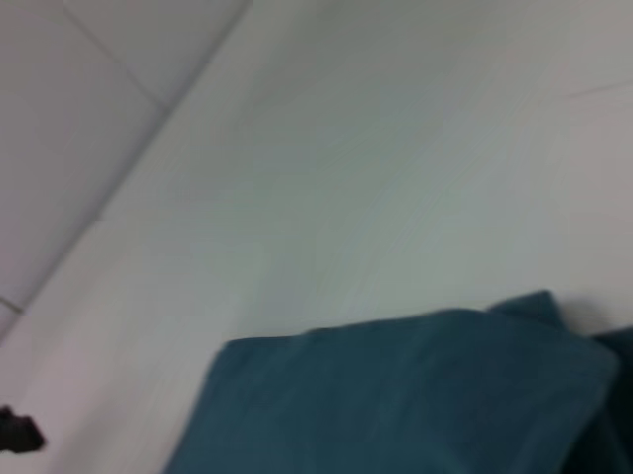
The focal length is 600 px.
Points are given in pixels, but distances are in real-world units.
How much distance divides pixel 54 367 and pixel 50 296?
18.0 cm

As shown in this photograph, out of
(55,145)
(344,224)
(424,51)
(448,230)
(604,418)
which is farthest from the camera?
(55,145)

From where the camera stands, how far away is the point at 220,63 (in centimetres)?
97.9

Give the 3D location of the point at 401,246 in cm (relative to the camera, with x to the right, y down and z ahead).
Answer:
(5.1, 0.5, 38.8)

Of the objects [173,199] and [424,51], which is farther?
[173,199]

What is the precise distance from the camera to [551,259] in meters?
0.305

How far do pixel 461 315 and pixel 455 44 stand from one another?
0.299 m

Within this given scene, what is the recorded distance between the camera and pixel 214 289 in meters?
0.508

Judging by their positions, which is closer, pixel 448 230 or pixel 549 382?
pixel 549 382

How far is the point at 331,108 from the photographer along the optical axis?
0.595 meters

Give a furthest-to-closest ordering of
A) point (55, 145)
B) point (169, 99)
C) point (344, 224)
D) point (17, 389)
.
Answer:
point (169, 99)
point (55, 145)
point (17, 389)
point (344, 224)

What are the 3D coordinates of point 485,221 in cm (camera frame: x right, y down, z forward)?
(9.6, -1.0, 35.3)

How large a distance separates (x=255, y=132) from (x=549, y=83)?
1.203ft

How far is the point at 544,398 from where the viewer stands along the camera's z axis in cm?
25.0

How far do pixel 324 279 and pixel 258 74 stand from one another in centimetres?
48.0

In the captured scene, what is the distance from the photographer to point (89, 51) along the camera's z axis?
0.895 meters

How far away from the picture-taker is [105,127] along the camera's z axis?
2.985ft

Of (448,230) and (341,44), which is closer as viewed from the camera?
(448,230)

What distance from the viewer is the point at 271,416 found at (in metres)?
0.356

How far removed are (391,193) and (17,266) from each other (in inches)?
23.80

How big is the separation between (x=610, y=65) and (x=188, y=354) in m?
0.357

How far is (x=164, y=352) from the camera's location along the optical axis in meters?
0.495

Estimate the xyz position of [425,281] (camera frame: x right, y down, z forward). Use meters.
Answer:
(0.061, 0.025, 0.352)
